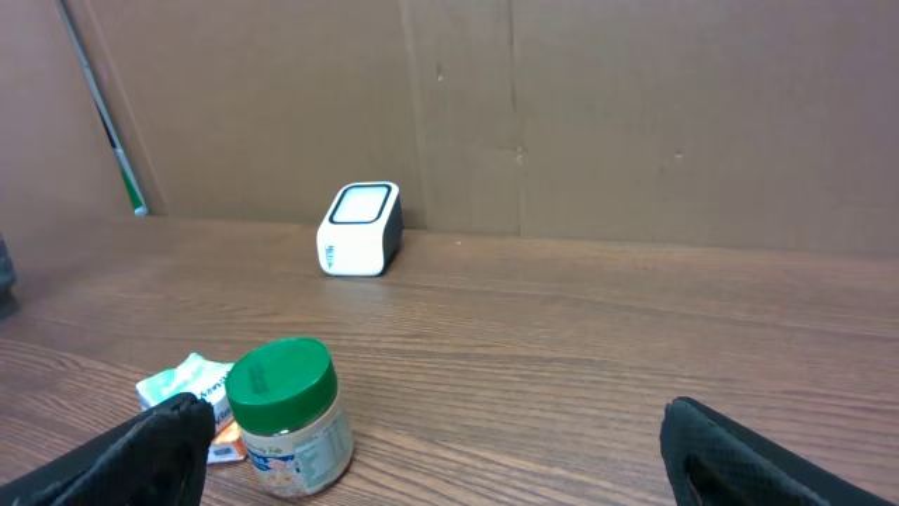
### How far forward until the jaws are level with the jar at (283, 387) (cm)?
~14.0 centimeters

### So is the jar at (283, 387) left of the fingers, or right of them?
left

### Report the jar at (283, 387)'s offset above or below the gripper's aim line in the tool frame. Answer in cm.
11.5 centimeters down

